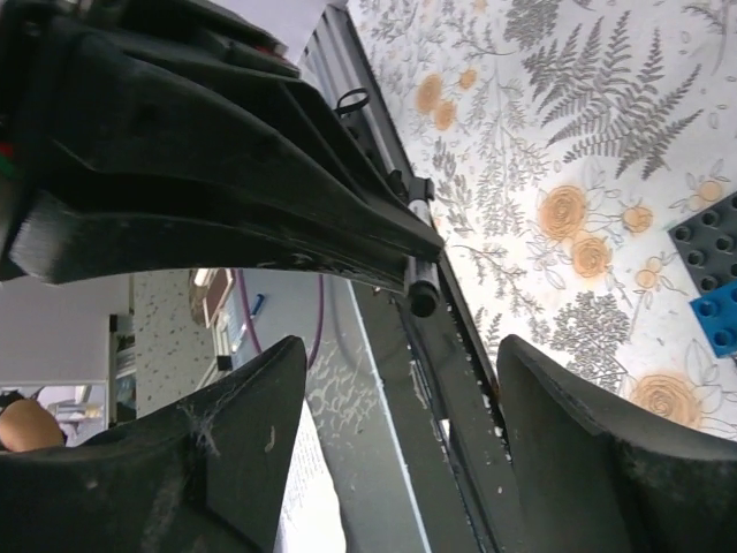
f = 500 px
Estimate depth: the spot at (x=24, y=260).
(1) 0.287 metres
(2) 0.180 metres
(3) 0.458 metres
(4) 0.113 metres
(4)
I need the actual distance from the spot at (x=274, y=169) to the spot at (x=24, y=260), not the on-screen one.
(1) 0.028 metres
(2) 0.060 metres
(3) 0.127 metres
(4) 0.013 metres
(2)
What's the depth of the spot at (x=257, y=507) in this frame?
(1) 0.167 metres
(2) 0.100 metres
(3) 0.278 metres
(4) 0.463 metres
(2)
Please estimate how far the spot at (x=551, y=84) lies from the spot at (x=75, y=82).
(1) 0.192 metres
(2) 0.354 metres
(2)
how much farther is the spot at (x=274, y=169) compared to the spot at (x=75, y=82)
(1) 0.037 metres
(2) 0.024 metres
(1)
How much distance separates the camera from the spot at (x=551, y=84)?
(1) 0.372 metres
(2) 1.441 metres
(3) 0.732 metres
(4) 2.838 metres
(1)
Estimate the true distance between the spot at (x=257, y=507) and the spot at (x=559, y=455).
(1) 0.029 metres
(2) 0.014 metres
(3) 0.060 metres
(3)
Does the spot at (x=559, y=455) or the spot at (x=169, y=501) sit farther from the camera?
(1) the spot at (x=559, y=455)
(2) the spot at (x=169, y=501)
(1)
